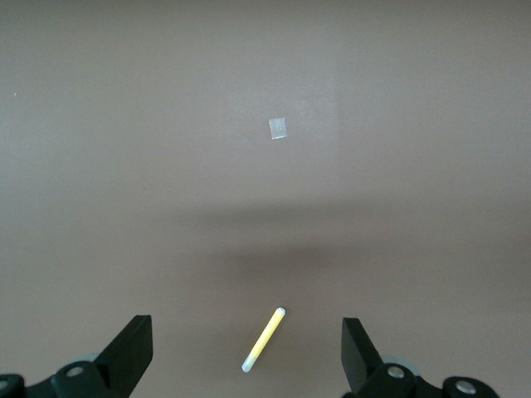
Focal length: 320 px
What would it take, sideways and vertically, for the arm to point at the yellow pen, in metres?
0.002 metres right, 0.204 metres down

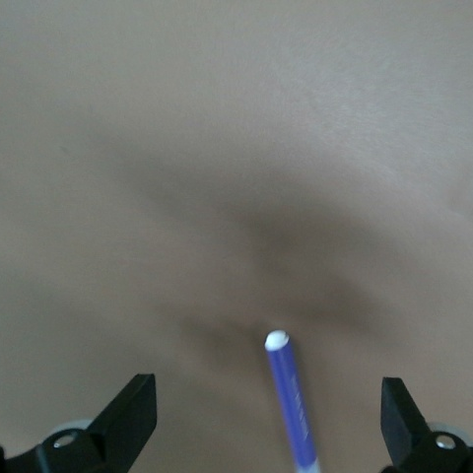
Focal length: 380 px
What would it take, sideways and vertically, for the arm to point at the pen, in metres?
0.009 metres right, 0.054 metres down

